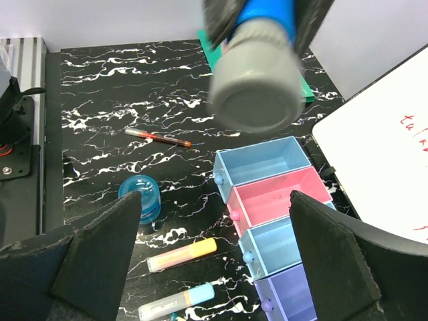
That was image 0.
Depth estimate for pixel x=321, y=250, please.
10.5 centimeters
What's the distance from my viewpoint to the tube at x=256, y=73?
7.8 centimeters
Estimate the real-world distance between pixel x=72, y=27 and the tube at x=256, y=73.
77.3 centimeters
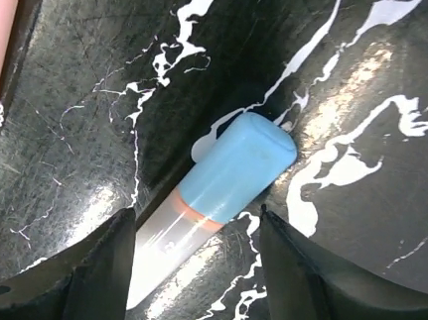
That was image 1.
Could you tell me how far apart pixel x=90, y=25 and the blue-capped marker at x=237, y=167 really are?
6.6 centimeters
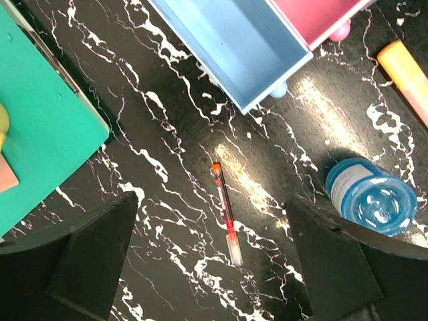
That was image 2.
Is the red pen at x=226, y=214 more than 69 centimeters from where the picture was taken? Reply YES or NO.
NO
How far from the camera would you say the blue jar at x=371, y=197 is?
23.9 centimeters
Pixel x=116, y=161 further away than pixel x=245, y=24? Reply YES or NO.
YES
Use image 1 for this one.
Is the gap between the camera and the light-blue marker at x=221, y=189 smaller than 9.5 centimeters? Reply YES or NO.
NO
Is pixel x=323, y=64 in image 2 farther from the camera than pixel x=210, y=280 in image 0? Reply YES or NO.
NO
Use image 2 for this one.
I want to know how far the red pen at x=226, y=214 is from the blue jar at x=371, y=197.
16.5 centimeters
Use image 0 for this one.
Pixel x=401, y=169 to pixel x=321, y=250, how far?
47.3 centimeters
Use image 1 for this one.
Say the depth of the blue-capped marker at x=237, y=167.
13.0 centimeters
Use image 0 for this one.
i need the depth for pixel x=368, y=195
50.5 centimeters
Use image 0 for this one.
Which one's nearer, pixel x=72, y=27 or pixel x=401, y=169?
pixel x=401, y=169
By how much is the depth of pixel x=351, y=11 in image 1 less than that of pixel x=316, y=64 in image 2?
16.4 centimeters
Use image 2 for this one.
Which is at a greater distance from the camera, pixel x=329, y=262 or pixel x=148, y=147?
pixel x=148, y=147
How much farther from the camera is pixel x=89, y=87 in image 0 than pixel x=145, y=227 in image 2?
24.6 centimeters
